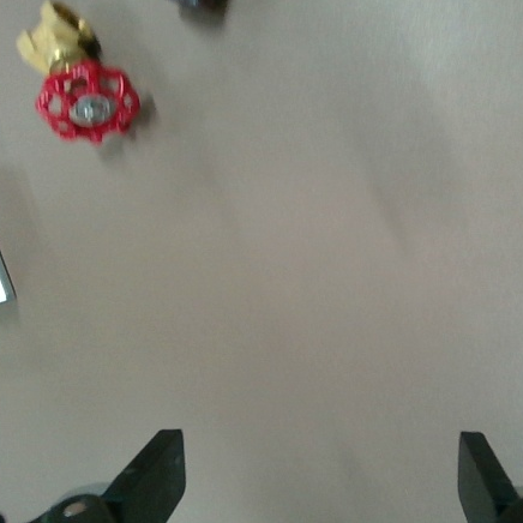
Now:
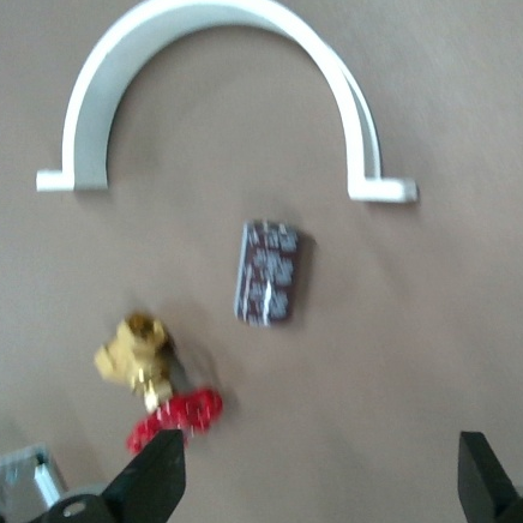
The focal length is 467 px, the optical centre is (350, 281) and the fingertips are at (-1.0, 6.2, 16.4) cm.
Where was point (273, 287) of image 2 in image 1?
out of view
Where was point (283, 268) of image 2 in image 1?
out of view
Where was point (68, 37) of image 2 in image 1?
out of view
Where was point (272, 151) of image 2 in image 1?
out of view
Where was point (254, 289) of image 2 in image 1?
out of view
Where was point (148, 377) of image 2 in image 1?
[66, 56]
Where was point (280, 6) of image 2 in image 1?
out of view
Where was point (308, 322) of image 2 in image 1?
[229, 24]
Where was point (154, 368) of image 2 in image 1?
[74, 52]
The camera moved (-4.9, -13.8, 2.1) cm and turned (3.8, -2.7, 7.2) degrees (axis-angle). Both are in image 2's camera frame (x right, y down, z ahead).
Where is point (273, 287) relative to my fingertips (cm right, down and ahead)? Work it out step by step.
Match in image 1: out of view, so can't triangulate
Depth ~ 22.1 cm
Right of the camera = (x - centre x) * depth / focal length = (273 - 350) * 22.1 / 467 = -3.6 cm
Down from the camera = (y - centre y) * depth / focal length = (287 - 281) * 22.1 / 467 = 0.3 cm
Offset = (right, down, depth) - fingertips = (-3.6, 0.3, 22.1) - (-1.0, 6.2, 16.4) = (-2.6, -5.9, 5.7) cm
Between the fingers? no
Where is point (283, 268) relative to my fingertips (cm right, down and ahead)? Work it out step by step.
Match in image 1: out of view, so can't triangulate
Depth ~ 22.0 cm
Right of the camera = (x - centre x) * depth / focal length = (283 - 350) * 22.0 / 467 = -3.2 cm
Down from the camera = (y - centre y) * depth / focal length = (268 - 281) * 22.0 / 467 = -0.6 cm
Offset = (right, down, depth) - fingertips = (-3.2, -0.6, 22.0) - (-1.0, 6.2, 16.4) = (-2.2, -6.8, 5.6) cm
Between the fingers? no
